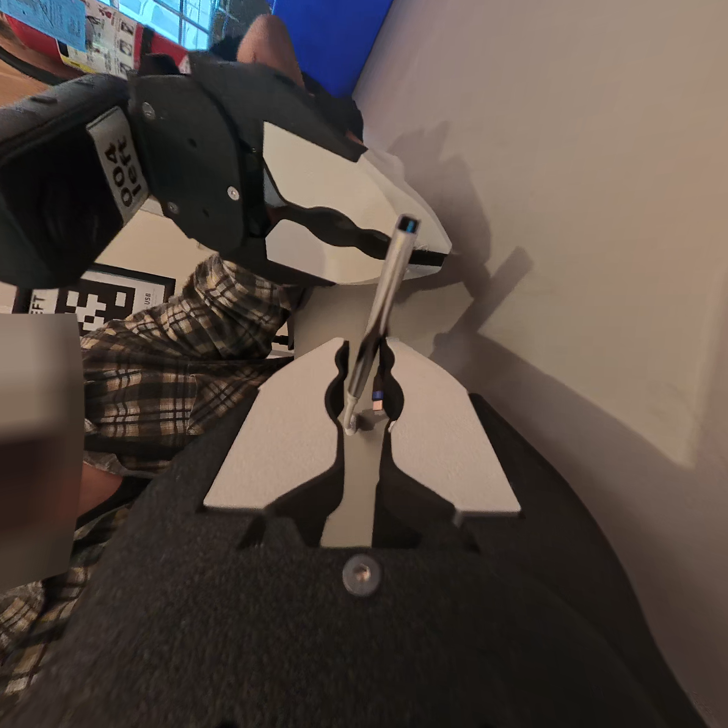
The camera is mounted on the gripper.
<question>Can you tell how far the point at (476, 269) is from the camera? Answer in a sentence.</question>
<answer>In this image, the depth of the point at (476, 269) is roughly 17.0cm.</answer>
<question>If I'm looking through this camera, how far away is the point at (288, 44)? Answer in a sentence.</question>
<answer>From where the picture was taken, the point at (288, 44) is about 13.9cm away.</answer>
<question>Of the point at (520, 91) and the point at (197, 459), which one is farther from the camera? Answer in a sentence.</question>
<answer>Comparing how far the point at (197, 459) and the point at (520, 91) are from the camera, the farther is the point at (520, 91).</answer>
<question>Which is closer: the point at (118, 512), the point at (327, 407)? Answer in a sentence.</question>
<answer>Comparing the point at (118, 512) with the point at (327, 407), the nearer to the camera is the point at (327, 407).</answer>
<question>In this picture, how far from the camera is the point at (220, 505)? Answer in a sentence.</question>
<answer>The point at (220, 505) appears at a camera distance of 6.3cm.</answer>
